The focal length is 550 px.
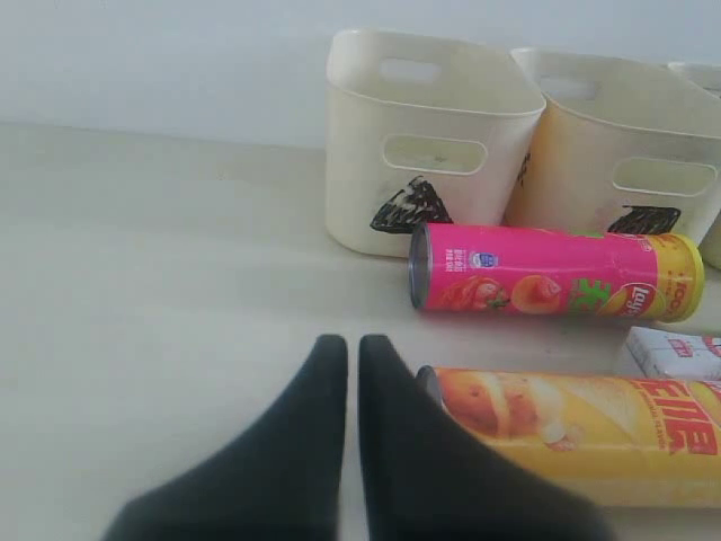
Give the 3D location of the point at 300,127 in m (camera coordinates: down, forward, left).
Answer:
(-0.140, 0.664, 0.069)

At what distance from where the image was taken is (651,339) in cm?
36.5

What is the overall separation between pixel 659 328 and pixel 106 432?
40.6 centimetres

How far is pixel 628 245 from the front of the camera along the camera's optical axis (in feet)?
1.37

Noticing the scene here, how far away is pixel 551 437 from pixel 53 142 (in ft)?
1.91

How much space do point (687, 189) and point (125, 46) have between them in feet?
1.86

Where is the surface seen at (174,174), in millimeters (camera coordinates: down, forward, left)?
(-73, 578, 191)

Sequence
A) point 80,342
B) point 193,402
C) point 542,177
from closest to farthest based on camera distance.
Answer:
point 193,402
point 80,342
point 542,177

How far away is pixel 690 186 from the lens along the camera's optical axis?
43.4 centimetres

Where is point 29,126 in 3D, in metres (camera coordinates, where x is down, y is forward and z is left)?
(-0.134, 0.636, 0.373)

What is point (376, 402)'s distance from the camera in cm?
8.5

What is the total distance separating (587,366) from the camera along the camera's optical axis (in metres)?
0.40

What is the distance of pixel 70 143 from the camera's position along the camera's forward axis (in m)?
0.61

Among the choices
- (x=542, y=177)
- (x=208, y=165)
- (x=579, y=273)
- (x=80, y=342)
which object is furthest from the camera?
(x=208, y=165)

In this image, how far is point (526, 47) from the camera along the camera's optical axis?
0.59 m

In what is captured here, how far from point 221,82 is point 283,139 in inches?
3.70

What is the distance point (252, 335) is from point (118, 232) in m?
0.17

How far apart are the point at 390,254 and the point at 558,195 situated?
0.483 ft

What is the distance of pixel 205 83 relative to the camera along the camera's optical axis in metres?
0.64

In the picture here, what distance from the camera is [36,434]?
30.5 centimetres

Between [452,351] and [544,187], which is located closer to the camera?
[452,351]

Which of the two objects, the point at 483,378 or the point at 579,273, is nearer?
the point at 483,378
